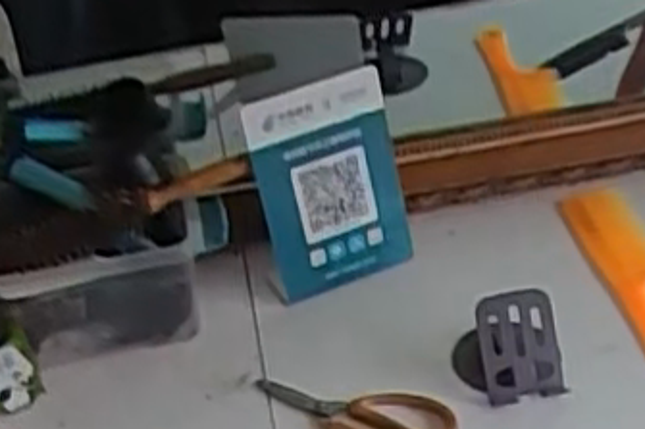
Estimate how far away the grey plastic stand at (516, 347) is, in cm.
89.3
